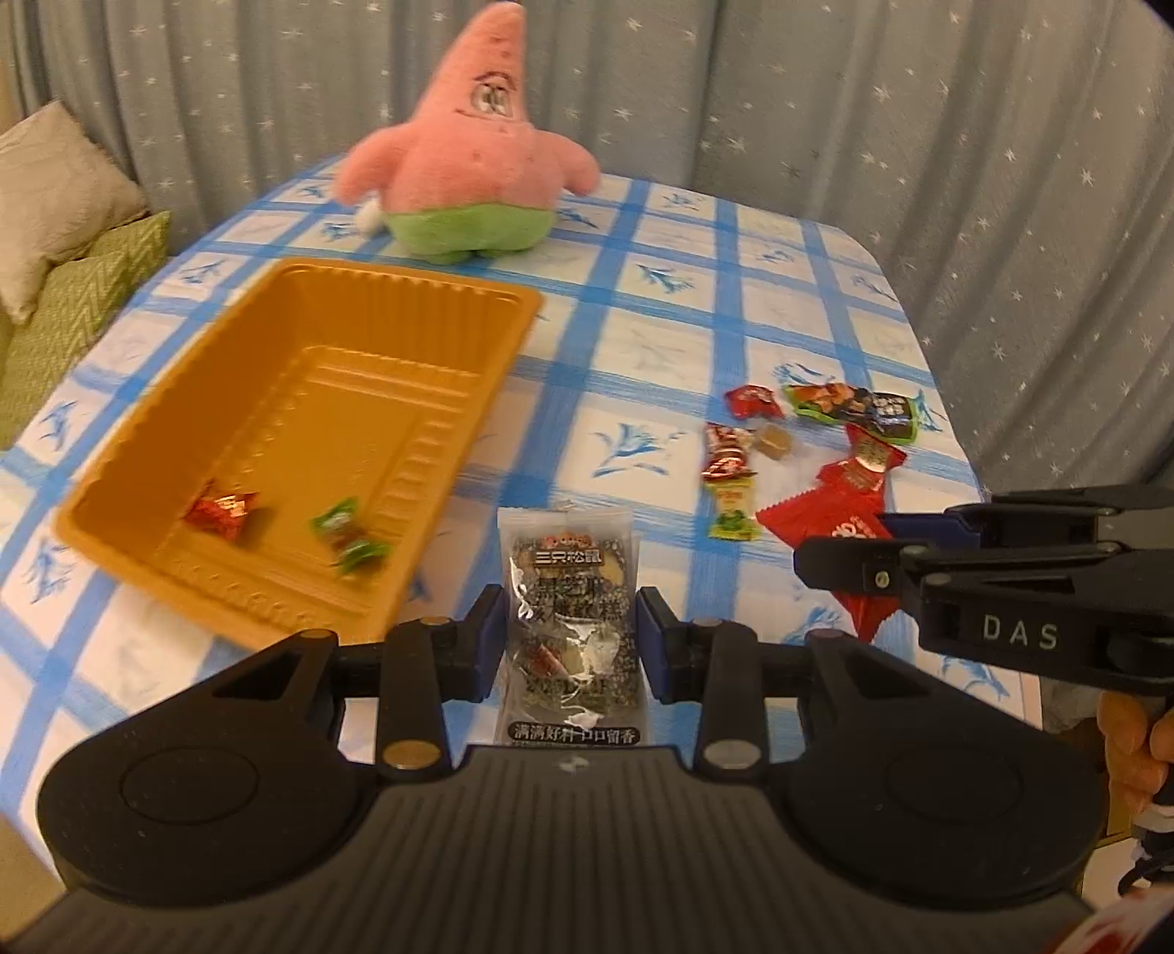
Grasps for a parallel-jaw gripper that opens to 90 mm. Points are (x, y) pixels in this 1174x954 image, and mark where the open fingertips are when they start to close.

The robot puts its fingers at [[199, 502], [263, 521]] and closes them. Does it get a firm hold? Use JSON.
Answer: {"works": true}

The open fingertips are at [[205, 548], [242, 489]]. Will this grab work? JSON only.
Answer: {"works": true}

